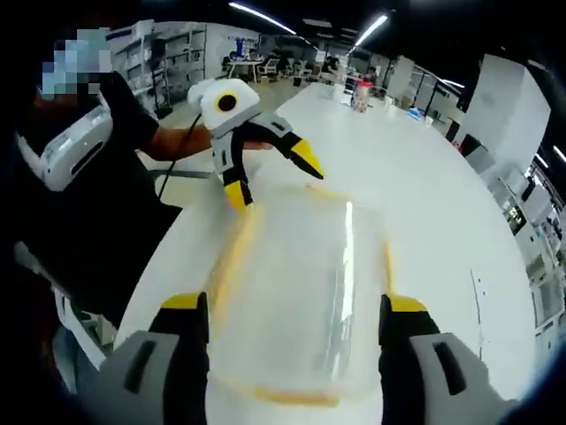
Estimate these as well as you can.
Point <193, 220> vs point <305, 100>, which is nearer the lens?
point <193, 220>
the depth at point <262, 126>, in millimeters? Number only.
227
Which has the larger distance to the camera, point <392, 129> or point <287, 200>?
point <392, 129>
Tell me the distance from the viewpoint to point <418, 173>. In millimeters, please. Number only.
482
